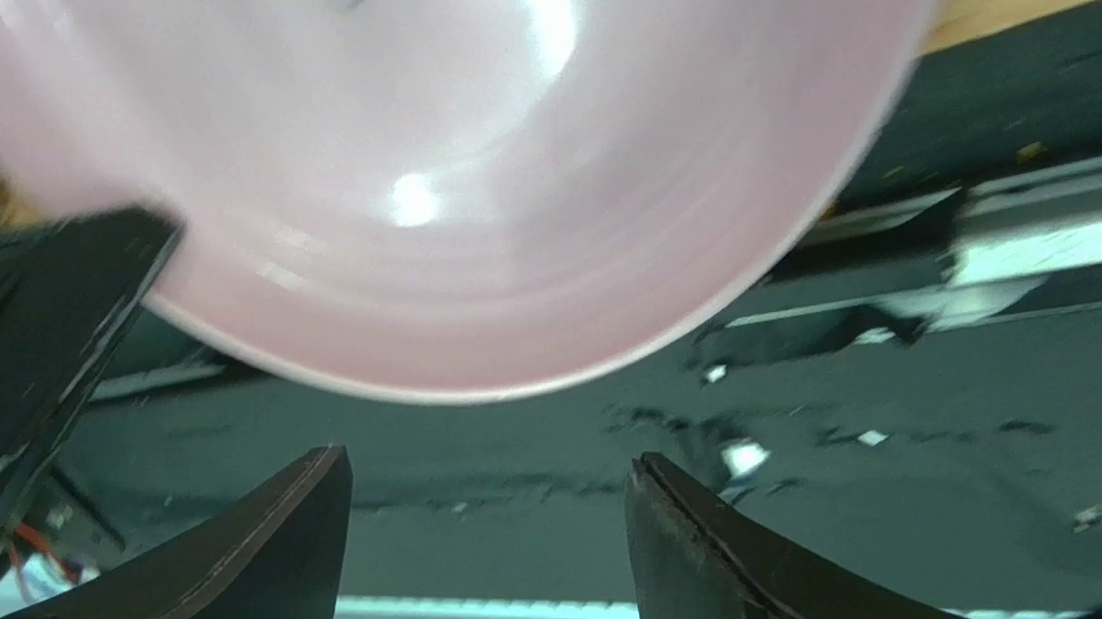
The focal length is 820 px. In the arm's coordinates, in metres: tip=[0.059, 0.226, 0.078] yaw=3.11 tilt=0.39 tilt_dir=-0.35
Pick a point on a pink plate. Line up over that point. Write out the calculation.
Pink plate: at (488, 133)
Spot straight below the gripper: (527, 387)
Error right in the picture ≈ -0.021 m
Error up in the picture ≈ 0.036 m
Picture right, in the arm's axes = (cos(yaw), sin(yaw)) = (cos(3.11), sin(3.11)) = (-1.000, 0.032)
Picture up, in the arm's axes = (-sin(yaw), cos(yaw)) = (-0.032, -1.000)
Move = error right · picture right + error up · picture up = -0.021 · (-1.000, 0.032) + 0.036 · (-0.032, -1.000) = (0.020, -0.037) m
Target = tip + move = (0.059, 0.226) + (0.020, -0.037) = (0.079, 0.189) m
Length of the move = √(0.020² + (-0.037)²) = 0.042 m
Lined up already (within 0.02 m)? 0.042 ≥ 0.02, so no
